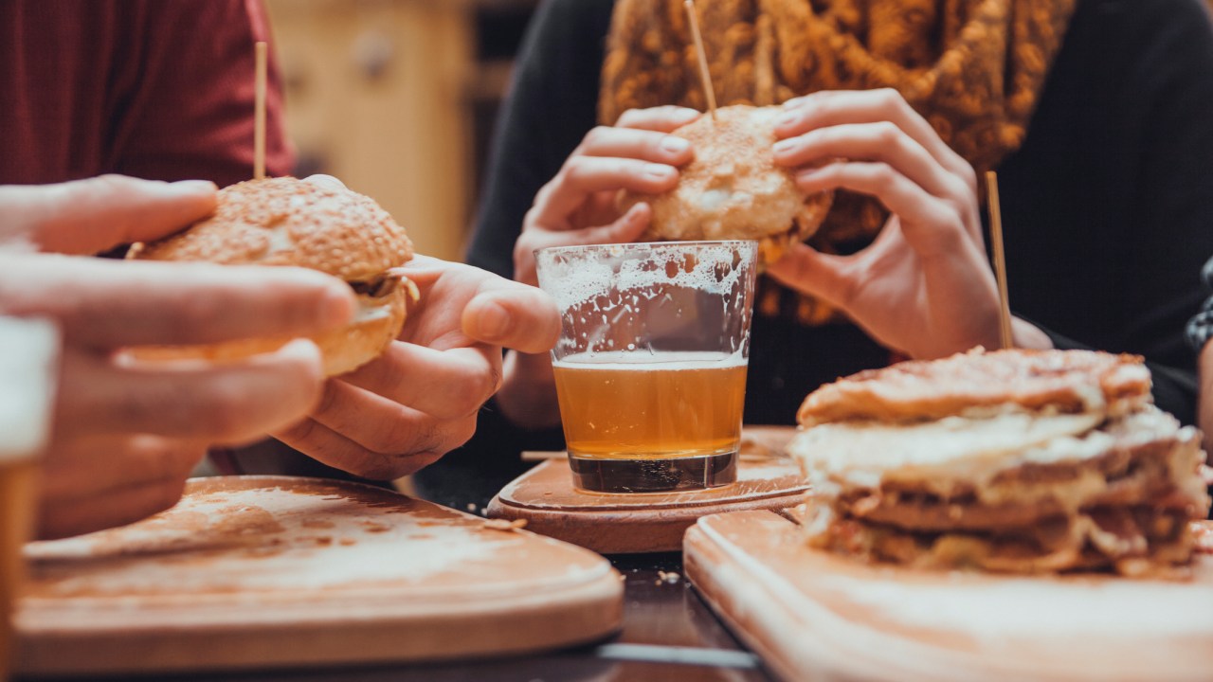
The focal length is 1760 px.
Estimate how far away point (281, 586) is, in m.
0.49
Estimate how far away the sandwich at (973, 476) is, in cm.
52.8
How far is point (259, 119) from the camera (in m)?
0.62
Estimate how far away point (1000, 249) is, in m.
0.63
